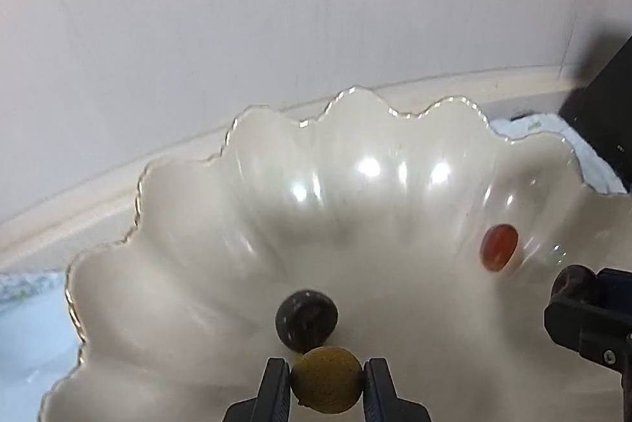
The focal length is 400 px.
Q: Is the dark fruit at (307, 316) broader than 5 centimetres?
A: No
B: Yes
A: A
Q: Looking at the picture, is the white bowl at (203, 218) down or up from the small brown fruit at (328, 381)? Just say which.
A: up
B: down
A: A
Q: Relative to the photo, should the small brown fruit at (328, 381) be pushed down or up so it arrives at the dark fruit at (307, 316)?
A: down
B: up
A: B
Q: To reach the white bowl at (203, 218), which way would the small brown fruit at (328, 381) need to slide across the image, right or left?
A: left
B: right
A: A
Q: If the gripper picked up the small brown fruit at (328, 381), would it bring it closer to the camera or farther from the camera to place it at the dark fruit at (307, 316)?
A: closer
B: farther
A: B
